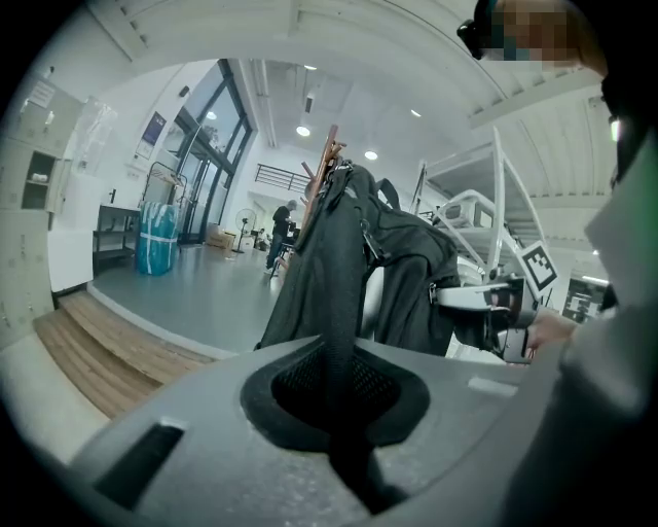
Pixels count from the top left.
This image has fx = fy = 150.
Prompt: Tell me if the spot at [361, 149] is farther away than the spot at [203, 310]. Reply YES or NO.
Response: YES

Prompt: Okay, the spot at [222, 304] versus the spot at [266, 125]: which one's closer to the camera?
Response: The spot at [222, 304] is nearer the lens.

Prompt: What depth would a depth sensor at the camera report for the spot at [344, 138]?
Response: That's 4.88 metres.

